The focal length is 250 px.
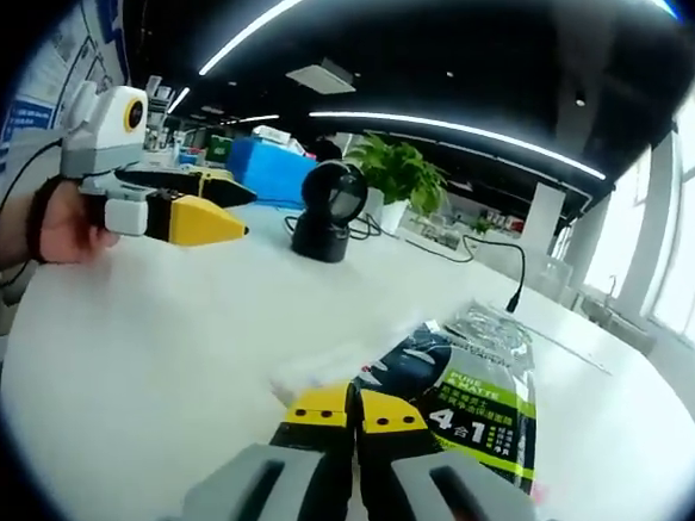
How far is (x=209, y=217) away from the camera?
5.13 inches

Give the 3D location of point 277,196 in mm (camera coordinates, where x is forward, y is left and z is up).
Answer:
(616, 181, 164)

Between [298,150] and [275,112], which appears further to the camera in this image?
[275,112]

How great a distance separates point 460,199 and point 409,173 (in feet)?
15.72

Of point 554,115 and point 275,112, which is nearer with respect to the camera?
point 554,115

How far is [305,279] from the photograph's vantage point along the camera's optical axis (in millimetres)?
268

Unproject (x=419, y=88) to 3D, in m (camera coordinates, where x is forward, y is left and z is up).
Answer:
(2.943, -0.979, 2.500)

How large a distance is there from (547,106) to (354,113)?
3.40 m

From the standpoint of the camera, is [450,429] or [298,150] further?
[298,150]

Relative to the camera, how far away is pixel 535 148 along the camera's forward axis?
2.79 meters

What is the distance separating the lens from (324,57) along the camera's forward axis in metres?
2.76

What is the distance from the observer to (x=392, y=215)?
832 mm

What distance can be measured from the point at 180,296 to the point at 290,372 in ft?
0.34

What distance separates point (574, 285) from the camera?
286.3 centimetres

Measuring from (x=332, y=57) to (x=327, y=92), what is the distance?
102.6 centimetres

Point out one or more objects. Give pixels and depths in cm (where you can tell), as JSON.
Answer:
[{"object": "sheet goods", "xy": [460, 390], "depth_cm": 13.3}, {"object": "bench", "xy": [137, 340]}]

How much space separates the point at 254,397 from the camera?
10.7 centimetres

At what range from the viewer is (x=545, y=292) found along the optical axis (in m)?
0.79
